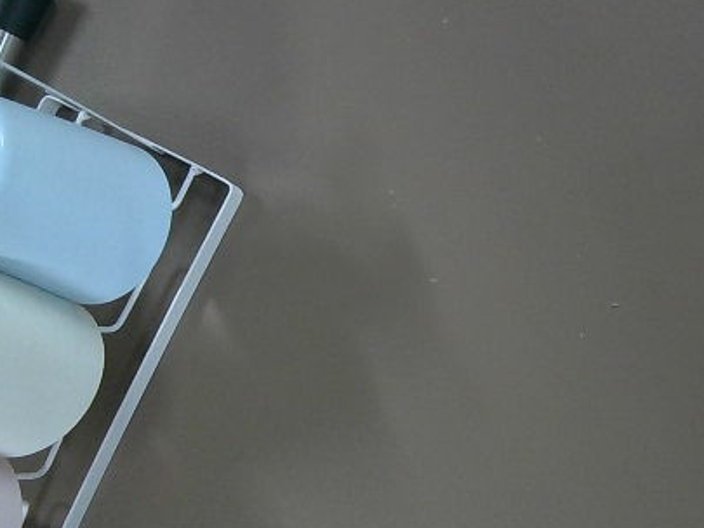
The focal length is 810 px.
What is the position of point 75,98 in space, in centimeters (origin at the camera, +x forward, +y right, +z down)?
(48.5, -15.9, -9.5)

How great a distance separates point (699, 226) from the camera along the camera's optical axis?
380 mm

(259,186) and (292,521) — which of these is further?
(259,186)

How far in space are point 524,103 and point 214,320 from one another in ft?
0.653

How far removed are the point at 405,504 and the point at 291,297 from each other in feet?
0.402

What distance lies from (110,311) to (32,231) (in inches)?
5.59

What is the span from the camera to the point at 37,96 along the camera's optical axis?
49.0cm

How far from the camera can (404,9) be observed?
439 millimetres

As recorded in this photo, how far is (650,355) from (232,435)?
0.217 meters

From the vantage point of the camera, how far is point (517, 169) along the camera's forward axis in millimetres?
409

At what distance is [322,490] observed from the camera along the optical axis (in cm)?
41.0

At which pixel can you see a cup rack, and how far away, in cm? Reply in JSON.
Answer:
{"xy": [146, 376], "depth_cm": 44.2}

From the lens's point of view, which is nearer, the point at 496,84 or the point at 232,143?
the point at 496,84

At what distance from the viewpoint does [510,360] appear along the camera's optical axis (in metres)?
0.395

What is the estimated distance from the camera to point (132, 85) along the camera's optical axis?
0.476 metres

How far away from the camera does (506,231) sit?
40.5 centimetres

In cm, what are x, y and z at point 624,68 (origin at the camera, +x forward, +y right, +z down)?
(40.2, 13.7, -9.8)

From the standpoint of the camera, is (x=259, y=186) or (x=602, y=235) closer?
(x=602, y=235)
